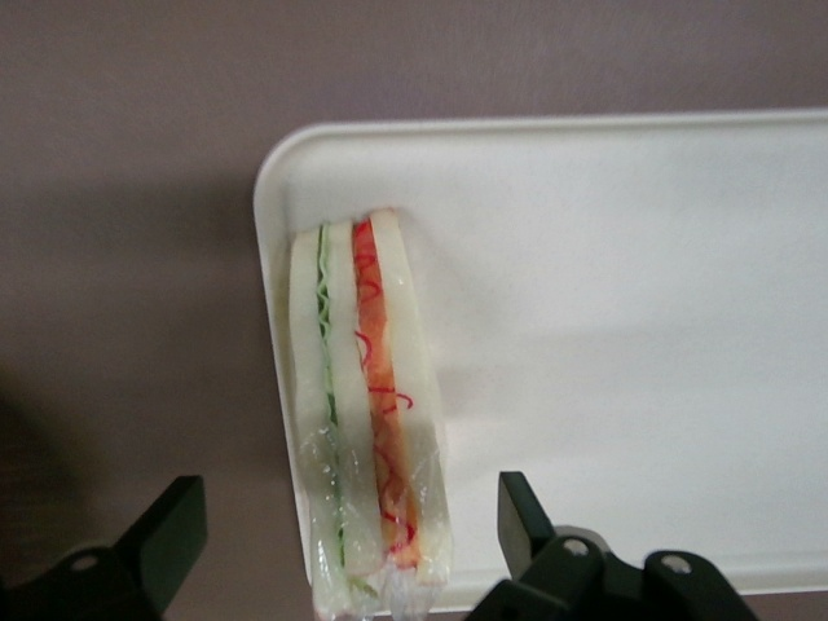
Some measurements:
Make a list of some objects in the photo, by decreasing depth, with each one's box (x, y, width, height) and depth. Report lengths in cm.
1. white tray: [255, 111, 573, 498]; 24.4 cm
2. wrapped sandwich: [289, 208, 163, 413]; 17.4 cm

